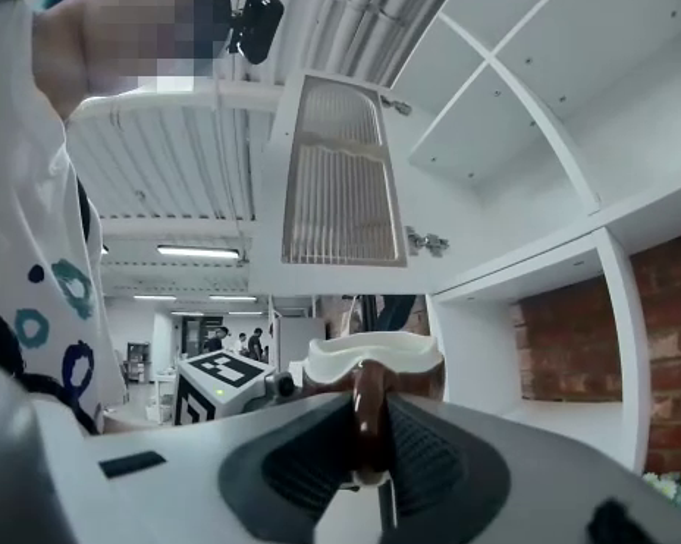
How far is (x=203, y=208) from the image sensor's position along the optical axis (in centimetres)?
281.1

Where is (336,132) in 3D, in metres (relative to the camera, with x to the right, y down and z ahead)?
(-0.014, -0.311, 0.452)

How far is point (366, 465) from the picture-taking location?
0.275ft

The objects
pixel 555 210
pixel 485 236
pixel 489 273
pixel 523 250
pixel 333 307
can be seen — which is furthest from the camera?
pixel 333 307

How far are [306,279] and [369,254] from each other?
4.48 inches

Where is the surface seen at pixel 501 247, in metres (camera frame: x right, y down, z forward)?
(0.394, -0.066, 0.462)

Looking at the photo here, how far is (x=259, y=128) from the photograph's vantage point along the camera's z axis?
5.795 ft

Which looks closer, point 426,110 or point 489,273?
point 489,273

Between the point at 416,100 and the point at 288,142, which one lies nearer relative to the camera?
the point at 288,142

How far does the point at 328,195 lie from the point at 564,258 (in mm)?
360

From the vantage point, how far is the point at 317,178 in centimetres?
39.7

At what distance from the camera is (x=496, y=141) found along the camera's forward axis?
386 millimetres

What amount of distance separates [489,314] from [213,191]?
3024 mm

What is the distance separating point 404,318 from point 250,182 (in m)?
2.504

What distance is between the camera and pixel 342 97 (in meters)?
0.508

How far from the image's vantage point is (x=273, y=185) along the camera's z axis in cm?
36.9

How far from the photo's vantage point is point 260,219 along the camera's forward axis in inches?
13.48

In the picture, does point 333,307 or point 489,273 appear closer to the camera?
point 489,273

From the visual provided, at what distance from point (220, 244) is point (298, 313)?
5.779ft

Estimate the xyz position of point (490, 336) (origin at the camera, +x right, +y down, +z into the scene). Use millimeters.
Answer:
(299, 129, 371)

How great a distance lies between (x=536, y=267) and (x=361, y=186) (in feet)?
1.067

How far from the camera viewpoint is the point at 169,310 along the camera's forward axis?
4.436 meters

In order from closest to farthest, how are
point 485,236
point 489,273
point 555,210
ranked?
1. point 489,273
2. point 555,210
3. point 485,236
